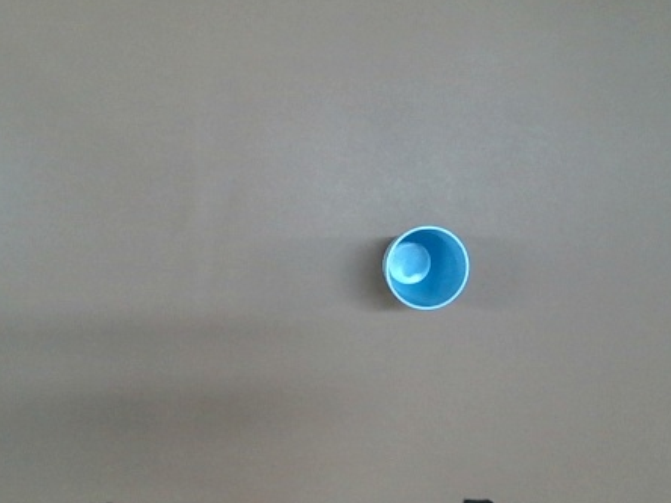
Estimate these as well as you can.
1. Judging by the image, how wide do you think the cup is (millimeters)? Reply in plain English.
Around 91 mm across.
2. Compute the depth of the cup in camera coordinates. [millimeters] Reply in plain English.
Roughly 634 mm from the viewpoint.
